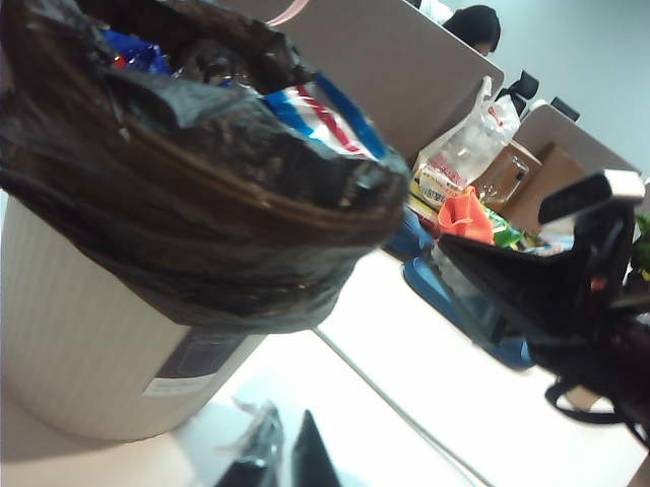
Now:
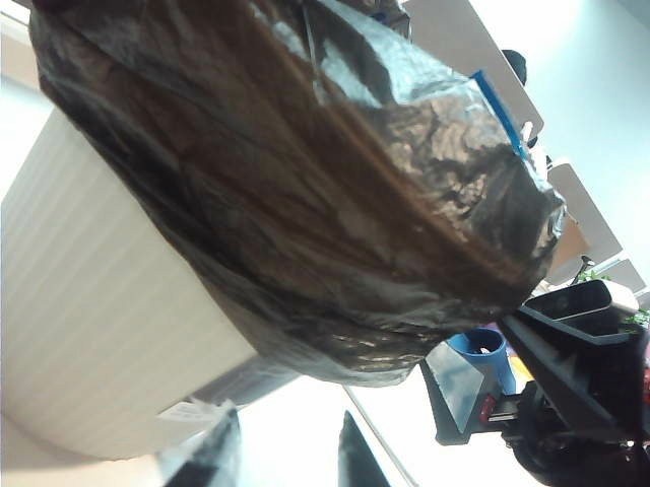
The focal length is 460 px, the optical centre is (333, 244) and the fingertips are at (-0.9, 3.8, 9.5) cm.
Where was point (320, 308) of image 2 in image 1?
[198, 278]
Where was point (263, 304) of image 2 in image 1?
[159, 284]
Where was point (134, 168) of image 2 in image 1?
[52, 213]
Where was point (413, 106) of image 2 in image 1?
[197, 126]
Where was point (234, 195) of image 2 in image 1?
[112, 213]
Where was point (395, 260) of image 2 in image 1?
[226, 230]
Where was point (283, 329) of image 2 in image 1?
[179, 298]
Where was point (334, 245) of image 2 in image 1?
[184, 230]
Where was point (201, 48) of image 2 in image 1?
[55, 126]
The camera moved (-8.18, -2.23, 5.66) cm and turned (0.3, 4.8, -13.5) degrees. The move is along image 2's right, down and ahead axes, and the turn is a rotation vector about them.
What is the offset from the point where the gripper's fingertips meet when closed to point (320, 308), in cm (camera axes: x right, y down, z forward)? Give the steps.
In image 1: (198, 278)
Lens distortion: small
With the camera's turn undone = (198, 278) rotated by (-0.3, -4.8, 13.5) degrees = (151, 243)
Disparity in x = 151 - 320 = -169 px
Pixels from centre = 151 - 333 = -182 px
Depth = (focal length * move right - pixels from centre * move ahead) / disparity = (460 * (-8.18) - (-182) * 5.66) / (-169) = (-3762.8 - (-1030.12)) / (-169) = -2732.68 / (-169) = 16.2 cm
Right of the camera = (x - centre x) * depth / focal length = (320 - 333) * 16.2 / 460 = -0.5 cm
Down from the camera = (y - centre y) * depth / focal length = (308 - 244) * 16.2 / 460 = 2.3 cm
Offset = (right, down, depth) - fingertips = (-0.5, 2.3, 16.2) - (-0.9, 3.8, 9.5) = (0.4, -1.5, 6.7) cm
Would the fingertips close on that exact spot? no
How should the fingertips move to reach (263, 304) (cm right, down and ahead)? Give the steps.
In image 1: (159, 284)
Lens distortion: small
With the camera's turn undone = (159, 284) rotated by (-0.3, -4.8, 13.5) degrees = (109, 240)
Disparity in x = 109 - 263 = -154 px
Pixels from centre = 109 - 333 = -224 px
Depth = (focal length * move right - pixels from centre * move ahead) / disparity = (460 * (-8.18) - (-224) * 5.66) / (-154) = (-3762.8 - (-1267.84)) / (-154) = -2494.96 / (-154) = 16.2 cm
Right of the camera = (x - centre x) * depth / focal length = (263 - 333) * 16.2 / 460 = -2.5 cm
Down from the camera = (y - centre y) * depth / focal length = (304 - 244) * 16.2 / 460 = 2.1 cm
Offset = (right, down, depth) - fingertips = (-2.5, 2.1, 16.2) - (-0.9, 3.8, 9.5) = (-1.6, -1.7, 6.7) cm
Would the fingertips close on that exact spot? no
